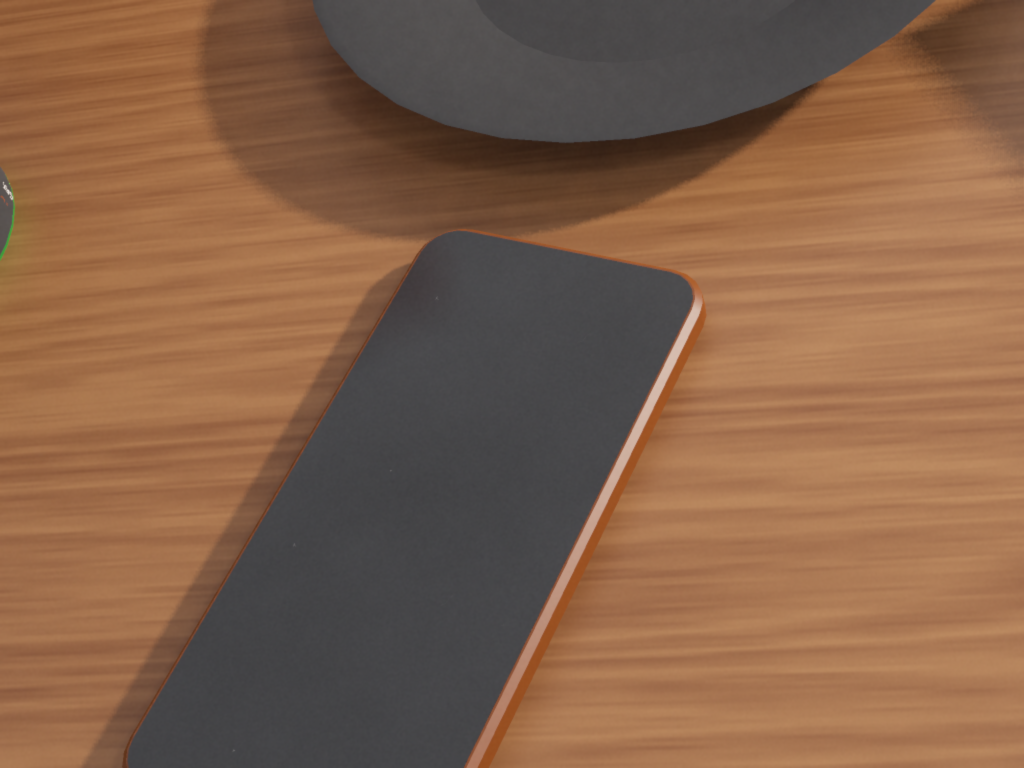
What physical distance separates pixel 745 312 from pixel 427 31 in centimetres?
13.3

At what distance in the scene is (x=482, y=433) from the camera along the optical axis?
413mm

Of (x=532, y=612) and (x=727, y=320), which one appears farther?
(x=727, y=320)

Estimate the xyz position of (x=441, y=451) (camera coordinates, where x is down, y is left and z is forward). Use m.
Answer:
(0.015, 0.016, 0.413)

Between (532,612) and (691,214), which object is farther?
(691,214)

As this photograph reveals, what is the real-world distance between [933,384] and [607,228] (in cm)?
9.5

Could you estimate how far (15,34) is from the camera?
1.848 ft

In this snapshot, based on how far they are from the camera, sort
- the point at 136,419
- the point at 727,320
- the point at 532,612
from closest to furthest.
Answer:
the point at 532,612, the point at 727,320, the point at 136,419

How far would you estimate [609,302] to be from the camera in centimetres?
42.6

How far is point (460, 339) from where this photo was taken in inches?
16.97

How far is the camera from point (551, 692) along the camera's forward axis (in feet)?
1.241

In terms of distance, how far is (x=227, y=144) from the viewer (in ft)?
1.663

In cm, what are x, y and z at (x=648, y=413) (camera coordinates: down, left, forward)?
(0.7, -3.1, 40.6)

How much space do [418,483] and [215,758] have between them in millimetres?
75

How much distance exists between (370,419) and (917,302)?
0.129m

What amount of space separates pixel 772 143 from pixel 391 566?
5.79 inches

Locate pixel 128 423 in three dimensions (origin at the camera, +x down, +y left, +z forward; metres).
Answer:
(0.010, 0.096, 0.454)

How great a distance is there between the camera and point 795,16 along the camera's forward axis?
46.8 centimetres

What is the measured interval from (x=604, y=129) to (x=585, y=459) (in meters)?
0.091

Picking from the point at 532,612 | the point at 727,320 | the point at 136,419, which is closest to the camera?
the point at 532,612

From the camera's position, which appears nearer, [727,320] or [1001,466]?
[1001,466]

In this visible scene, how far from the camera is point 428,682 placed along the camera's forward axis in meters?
0.378

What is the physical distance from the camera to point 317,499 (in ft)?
1.358
